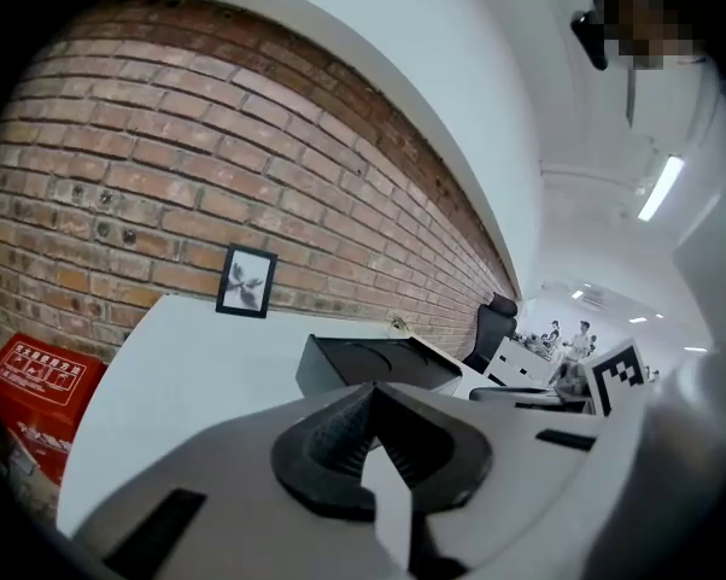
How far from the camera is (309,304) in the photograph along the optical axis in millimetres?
507

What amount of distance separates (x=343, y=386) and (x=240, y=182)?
1.422ft

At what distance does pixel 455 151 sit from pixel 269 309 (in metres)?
0.763

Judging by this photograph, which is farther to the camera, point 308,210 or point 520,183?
point 520,183

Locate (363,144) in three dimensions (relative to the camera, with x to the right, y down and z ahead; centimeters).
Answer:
(-0.1, -41.6, 43.6)

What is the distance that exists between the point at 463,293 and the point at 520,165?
100.4cm

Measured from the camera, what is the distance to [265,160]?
1.079 feet

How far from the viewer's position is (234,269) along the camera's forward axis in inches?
13.61

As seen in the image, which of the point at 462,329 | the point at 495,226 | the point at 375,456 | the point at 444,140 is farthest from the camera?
the point at 462,329

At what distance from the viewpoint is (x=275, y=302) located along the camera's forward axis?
44.7 cm

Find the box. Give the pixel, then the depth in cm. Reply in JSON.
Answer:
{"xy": [374, 363], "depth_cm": 24.8}

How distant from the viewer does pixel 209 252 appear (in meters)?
0.325

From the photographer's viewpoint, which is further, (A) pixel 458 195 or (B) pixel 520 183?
(B) pixel 520 183

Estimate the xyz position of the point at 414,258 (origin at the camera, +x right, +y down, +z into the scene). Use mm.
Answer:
(204, -126, 703)

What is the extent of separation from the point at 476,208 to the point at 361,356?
926mm

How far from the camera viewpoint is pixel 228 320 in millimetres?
320

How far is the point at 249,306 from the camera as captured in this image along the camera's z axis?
36.4 centimetres

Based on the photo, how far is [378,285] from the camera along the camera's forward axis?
2.082ft
